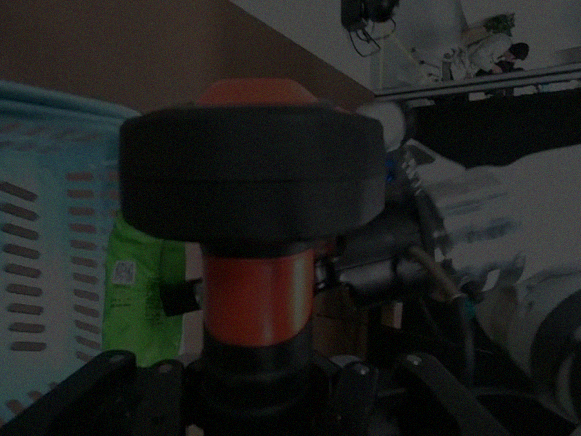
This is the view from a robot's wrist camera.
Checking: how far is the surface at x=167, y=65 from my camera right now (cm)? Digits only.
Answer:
53.2
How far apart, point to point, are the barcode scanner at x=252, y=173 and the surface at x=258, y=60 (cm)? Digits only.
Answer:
71.4
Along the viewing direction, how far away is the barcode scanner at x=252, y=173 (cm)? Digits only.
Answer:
7.3
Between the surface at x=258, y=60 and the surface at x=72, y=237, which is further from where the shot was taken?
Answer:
surface at x=258, y=60
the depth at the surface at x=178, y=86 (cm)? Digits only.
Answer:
55.2
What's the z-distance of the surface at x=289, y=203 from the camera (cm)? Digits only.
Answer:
7.5
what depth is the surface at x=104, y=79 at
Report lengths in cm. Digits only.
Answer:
45.4
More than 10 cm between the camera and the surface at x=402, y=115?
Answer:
yes
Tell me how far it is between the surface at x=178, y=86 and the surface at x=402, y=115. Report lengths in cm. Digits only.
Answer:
38.1
